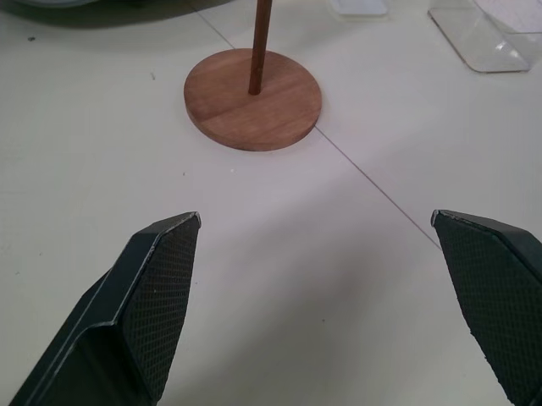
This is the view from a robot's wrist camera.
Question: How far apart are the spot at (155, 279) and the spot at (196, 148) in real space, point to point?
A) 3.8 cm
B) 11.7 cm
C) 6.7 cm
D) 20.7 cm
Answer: D

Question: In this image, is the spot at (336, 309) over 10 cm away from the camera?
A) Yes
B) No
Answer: A

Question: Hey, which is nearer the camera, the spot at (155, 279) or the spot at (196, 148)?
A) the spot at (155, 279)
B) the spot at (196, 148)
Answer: A

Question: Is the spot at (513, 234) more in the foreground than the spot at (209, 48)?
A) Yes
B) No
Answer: A

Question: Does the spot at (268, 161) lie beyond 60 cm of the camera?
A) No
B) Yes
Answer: A

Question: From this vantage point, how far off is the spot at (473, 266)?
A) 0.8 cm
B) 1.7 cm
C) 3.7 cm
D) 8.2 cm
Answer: D

